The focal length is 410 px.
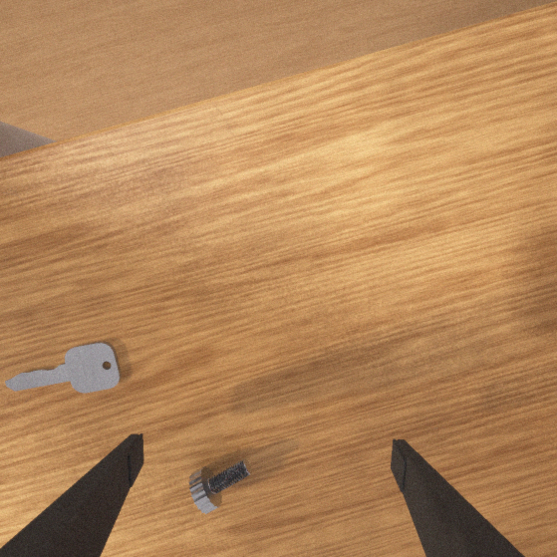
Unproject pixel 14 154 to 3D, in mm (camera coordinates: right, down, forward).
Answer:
(-113, -53, 174)

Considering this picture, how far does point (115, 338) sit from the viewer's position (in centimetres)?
18.7

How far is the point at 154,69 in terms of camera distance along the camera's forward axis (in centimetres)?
102.0

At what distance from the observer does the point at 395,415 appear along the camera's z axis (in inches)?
7.90

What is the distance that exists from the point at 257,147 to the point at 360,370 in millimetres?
114

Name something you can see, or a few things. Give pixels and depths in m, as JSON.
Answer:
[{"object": "key", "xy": [76, 370], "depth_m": 0.186}, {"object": "bolt", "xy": [212, 484], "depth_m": 0.188}]

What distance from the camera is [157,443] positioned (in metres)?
0.197

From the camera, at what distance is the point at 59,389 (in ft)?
0.623

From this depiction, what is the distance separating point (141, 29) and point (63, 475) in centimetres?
109.9

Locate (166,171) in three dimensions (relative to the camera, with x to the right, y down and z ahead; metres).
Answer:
(-0.048, -0.046, 0.177)

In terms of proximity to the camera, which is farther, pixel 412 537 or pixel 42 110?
pixel 42 110

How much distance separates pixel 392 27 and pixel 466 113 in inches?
41.06

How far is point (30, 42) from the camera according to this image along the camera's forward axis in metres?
0.996

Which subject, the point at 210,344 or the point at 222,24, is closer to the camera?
the point at 210,344

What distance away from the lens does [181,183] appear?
0.178 m

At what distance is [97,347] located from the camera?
0.185 m

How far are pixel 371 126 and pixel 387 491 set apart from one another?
7.02 inches

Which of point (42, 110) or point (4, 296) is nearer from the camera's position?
point (4, 296)
